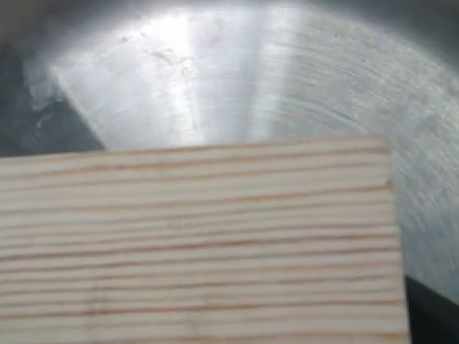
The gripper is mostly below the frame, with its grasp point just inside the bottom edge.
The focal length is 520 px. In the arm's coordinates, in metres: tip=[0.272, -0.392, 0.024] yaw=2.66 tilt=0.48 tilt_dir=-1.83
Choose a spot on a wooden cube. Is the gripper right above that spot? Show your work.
Wooden cube: at (174, 309)
Spot straight below the gripper: (179, 328)
Gap right in the picture ≈ 0.003 m
Gap up in the picture ≈ 0.009 m
Picture right, in the arm's axes = (cos(yaw), sin(yaw)) = (cos(2.66), sin(2.66)) = (-0.886, 0.463)
Picture up, in the arm's axes = (-sin(yaw), cos(yaw)) = (-0.463, -0.886)
Move = gap right × picture right + gap up × picture up = 0.003 × (-0.886, 0.463) + 0.009 × (-0.463, -0.886) = (-0.007, -0.007) m
New position = tip + move = (0.272, -0.392) + (-0.007, -0.007) = (0.265, -0.399) m
Distance to move = √((-0.007)² + (-0.007)²) = 0.010 m
Lined up (within 0.02 m)? 0.010 < 0.02, so yes
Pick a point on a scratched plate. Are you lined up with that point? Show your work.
Scratched plate: at (260, 62)
Spot straight below the gripper: (179, 328)
Gap right in the picture ≈ 0.022 m
Gap up in the picture ≈ 0.079 m
Picture right, in the arm's axes = (cos(yaw), sin(yaw)) = (cos(2.66), sin(2.66)) = (-0.886, 0.463)
Picture up, in the arm's axes = (-sin(yaw), cos(yaw)) = (-0.463, -0.886)
Move = gap right × picture right + gap up × picture up = 0.022 × (-0.886, 0.463) + 0.079 × (-0.463, -0.886) = (-0.056, -0.060) m
New position = tip + move = (0.272, -0.392) + (-0.056, -0.060) = (0.216, -0.452) m
Distance to move = √((-0.056)² + (-0.060)²) = 0.082 m
Lined up (within 0.02 m)? 0.082 ≥ 0.02, so no
